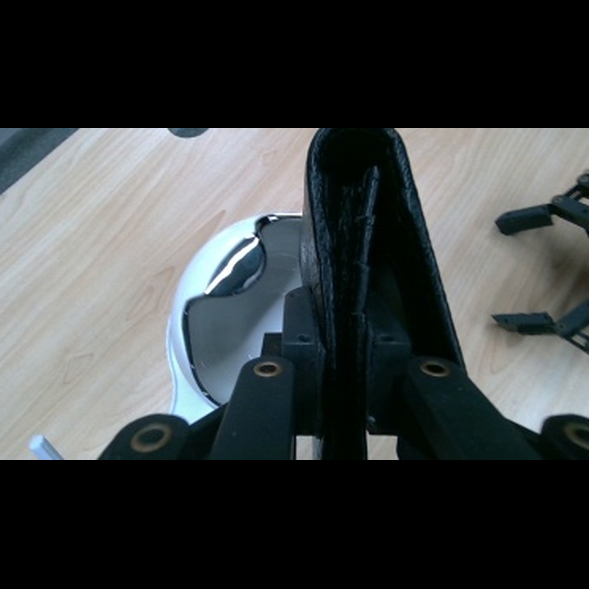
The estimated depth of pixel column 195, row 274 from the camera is 189 mm.
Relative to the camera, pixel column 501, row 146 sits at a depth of 347 mm.
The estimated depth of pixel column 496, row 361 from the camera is 282 mm.
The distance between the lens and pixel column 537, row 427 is 266 mm.
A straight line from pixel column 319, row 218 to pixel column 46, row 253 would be 324 mm long.
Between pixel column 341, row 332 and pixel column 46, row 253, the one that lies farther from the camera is pixel column 46, row 253.
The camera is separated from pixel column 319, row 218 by 91 mm.
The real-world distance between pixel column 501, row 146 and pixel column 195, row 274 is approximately 339 mm.
